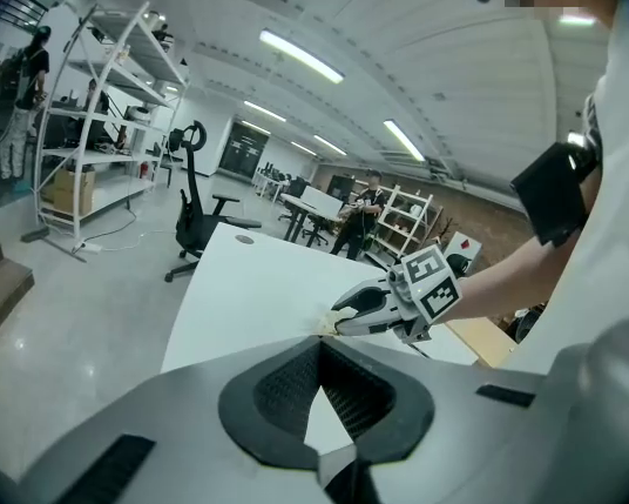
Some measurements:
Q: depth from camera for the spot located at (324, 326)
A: 0.9 feet
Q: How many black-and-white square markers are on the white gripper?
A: Two are visible.
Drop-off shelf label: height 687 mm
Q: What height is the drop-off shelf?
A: The drop-off shelf height is 687 mm.
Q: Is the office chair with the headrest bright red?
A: No, it's black.
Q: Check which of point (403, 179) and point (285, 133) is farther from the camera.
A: Point (285, 133)
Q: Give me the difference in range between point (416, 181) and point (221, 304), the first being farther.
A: 12.9 feet
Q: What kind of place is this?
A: It is a large indoor workspace with desks, office chairs and shelving.
